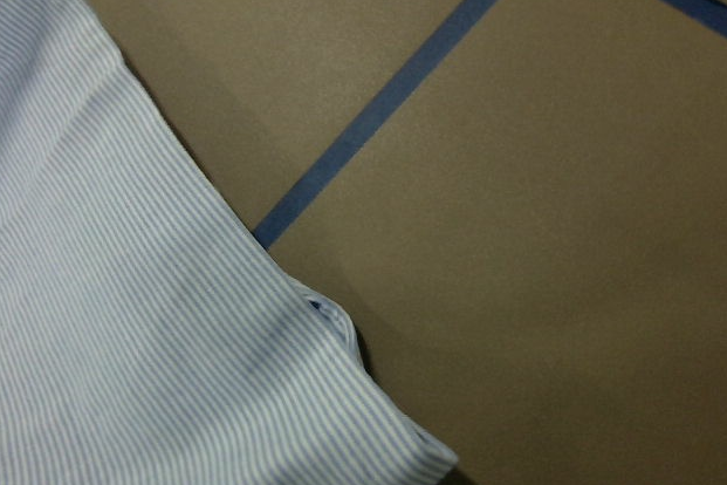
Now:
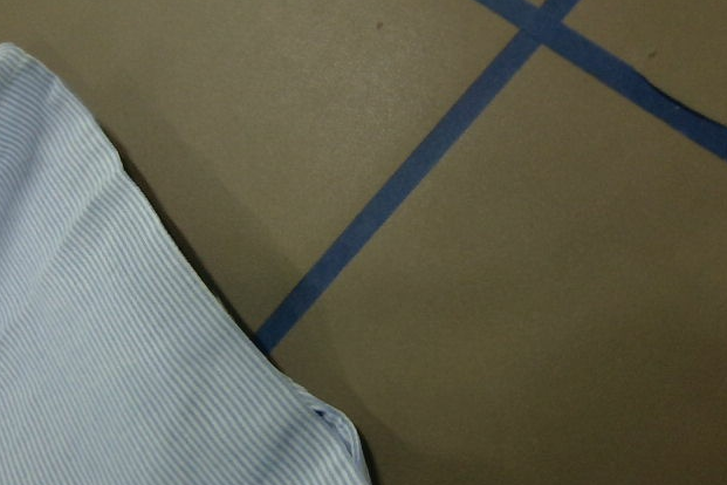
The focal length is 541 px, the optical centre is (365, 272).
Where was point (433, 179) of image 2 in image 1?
[439, 75]
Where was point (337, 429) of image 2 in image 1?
[332, 321]
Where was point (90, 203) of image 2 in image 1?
[90, 98]
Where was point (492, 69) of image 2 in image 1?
out of view
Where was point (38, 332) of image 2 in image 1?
[31, 230]
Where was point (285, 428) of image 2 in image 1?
[278, 317]
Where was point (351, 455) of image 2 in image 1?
[346, 344]
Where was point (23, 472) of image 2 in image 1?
[10, 368]
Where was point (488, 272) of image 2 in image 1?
[492, 165]
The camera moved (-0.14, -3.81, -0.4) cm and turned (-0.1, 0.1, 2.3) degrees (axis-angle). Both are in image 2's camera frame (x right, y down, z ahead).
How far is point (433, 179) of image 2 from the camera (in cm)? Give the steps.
In image 1: (439, 75)
Lens distortion: small
With the camera's turn undone = (439, 75) rotated by (0.1, -0.1, -2.3) degrees = (430, 71)
Disparity in y = 71 - 179 = -108 px
Pixels from centre = 71 - 272 = -201 px
Depth = (focal length × move down - pixels from centre × move ahead) / disparity = (541 × (-3.81) - (-201) × (-0.4)) / (-108) = (-2061.21 - 80.4) / (-108) = -2141.61 / (-108) = 19.8 cm
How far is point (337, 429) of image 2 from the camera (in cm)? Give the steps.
In image 1: (332, 321)
Lens distortion: small
With the camera's turn undone = (332, 321) rotated by (0.1, -0.1, -2.3) degrees = (333, 321)
Disparity in y = 321 - 429 = -108 px
Pixels from centre = 321 - 272 = 49 px
Depth = (focal length × move down - pixels from centre × move ahead) / disparity = (541 × (-3.81) - 49 × (-0.4)) / (-108) = (-2061.21 - (-19.6)) / (-108) = -2041.61 / (-108) = 18.9 cm
